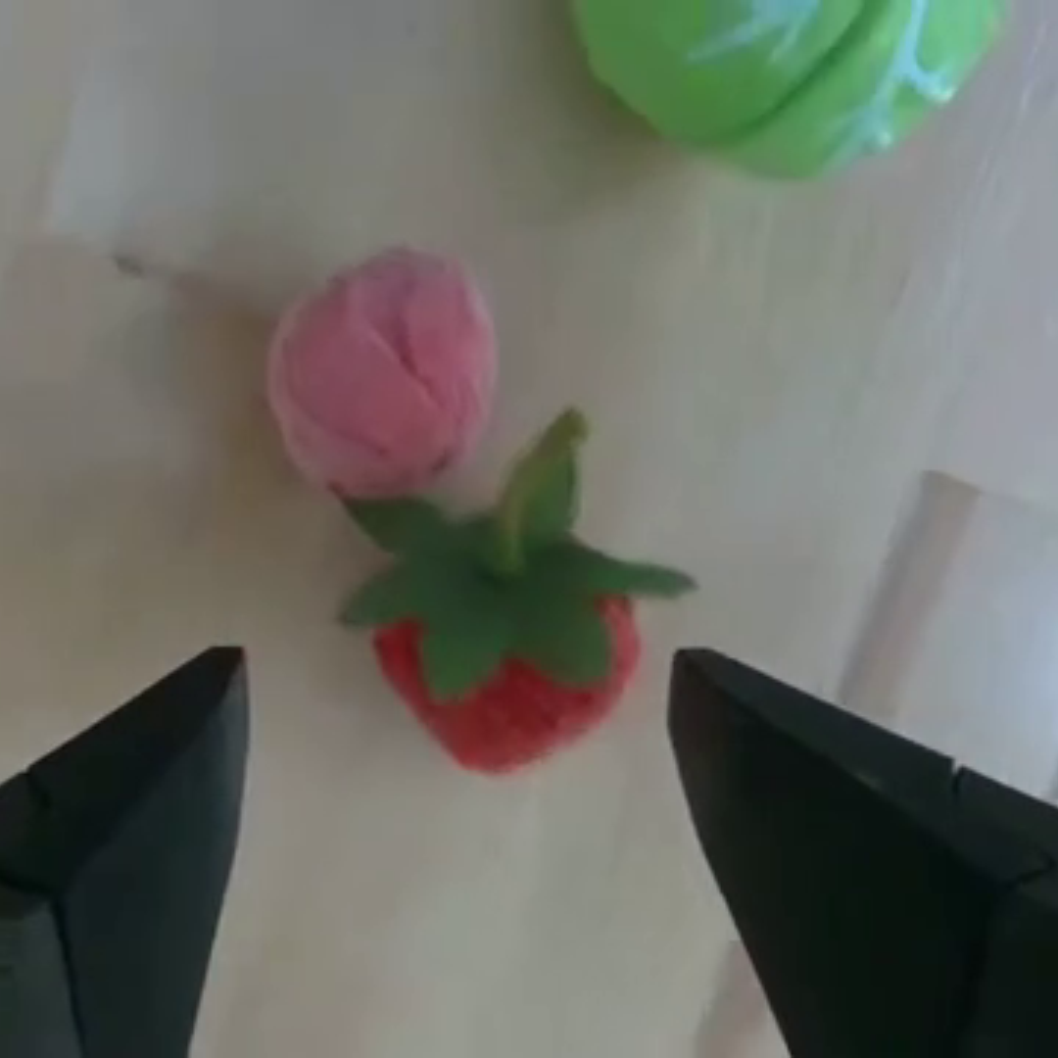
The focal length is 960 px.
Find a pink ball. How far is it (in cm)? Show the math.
Position in the image: (383, 371)
Endpoints: (343, 271), (428, 484)
Apparent size = sqrt((428 - 343)^2 + (484 - 271)^2) = 229 px
True size ≈ 2.7 cm
Depth = focal length * true size / apparent size = 960 * 2.7 / 229 = 11.3 cm
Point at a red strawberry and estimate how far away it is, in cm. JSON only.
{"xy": [506, 653], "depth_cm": 11.7}
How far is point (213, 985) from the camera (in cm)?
14.1
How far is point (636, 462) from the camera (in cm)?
13.7
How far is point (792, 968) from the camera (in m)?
0.08
